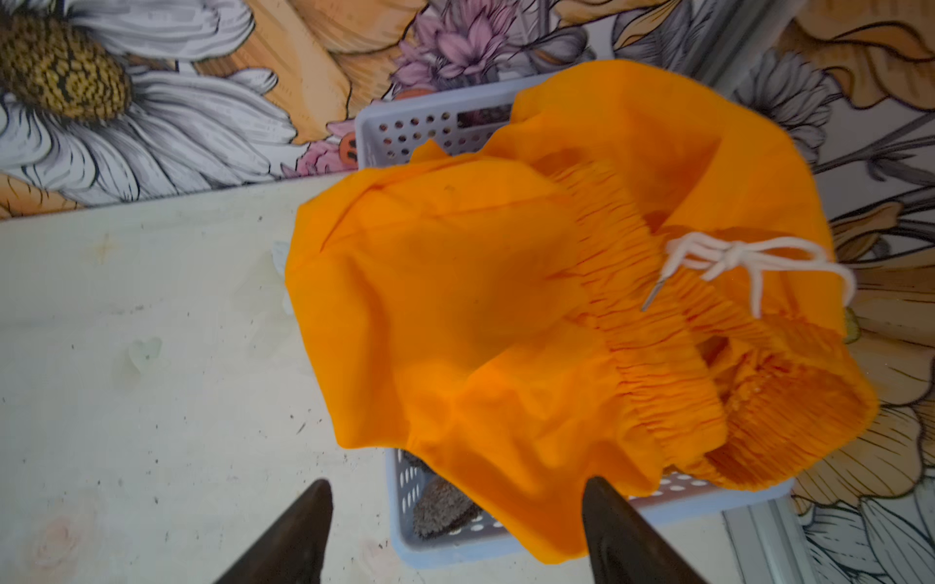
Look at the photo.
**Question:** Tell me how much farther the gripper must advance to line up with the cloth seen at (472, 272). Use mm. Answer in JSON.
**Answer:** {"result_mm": 85}

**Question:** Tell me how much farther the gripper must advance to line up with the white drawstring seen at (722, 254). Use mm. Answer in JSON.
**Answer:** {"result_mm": 105}

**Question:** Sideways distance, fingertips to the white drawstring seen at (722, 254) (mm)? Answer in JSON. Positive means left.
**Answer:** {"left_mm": -143}

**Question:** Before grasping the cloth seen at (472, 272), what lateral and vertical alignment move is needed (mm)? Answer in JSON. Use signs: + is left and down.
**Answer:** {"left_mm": -8, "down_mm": -31}

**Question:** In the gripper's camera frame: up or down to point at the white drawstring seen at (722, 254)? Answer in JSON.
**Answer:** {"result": "up"}

